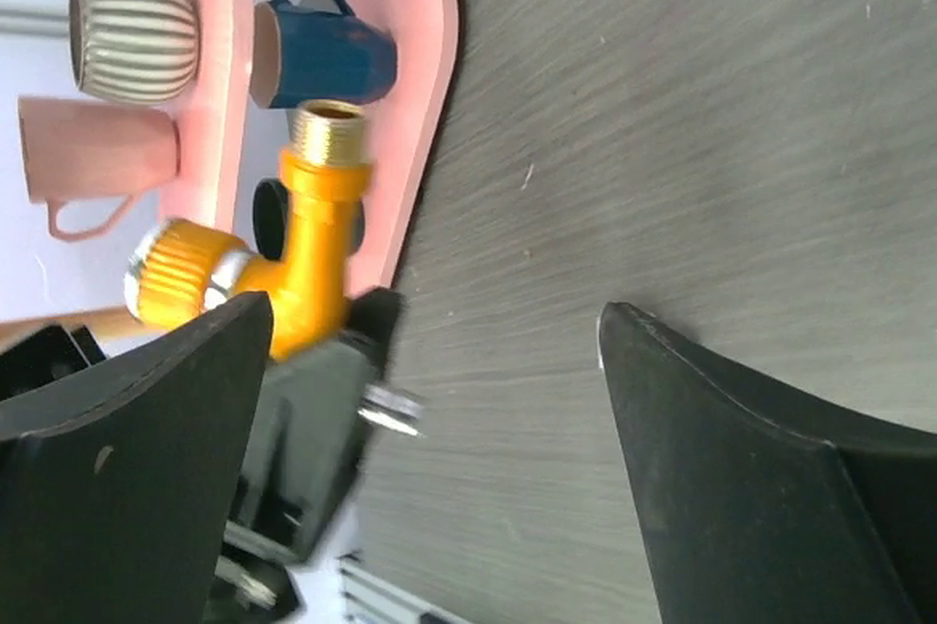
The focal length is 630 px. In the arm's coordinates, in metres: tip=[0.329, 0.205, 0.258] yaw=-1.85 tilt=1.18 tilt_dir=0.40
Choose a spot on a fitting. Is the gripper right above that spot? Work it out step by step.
Fitting: pixel (188, 268)
Going straight down, the gripper lands at: (877, 260)
Error right in the picture ≈ -0.083 m
Error up in the picture ≈ 0.005 m
Picture right, in the arm's axes = (cos(yaw), sin(yaw)) = (cos(-1.85), sin(-1.85)) = (-0.276, -0.961)
Picture up, in the arm's axes = (-sin(yaw), cos(yaw)) = (0.961, -0.276)
Move = error right * picture right + error up * picture up = -0.083 * (-0.276, -0.961) + 0.005 * (0.961, -0.276) = (0.028, 0.078) m
Target = tip + move = (0.329, 0.205) + (0.028, 0.078) = (0.357, 0.283) m
Distance to move = sqrt(0.028^2 + 0.078^2) = 0.083 m
Lined up (within 0.02 m)? 0.083 >= 0.02, so no
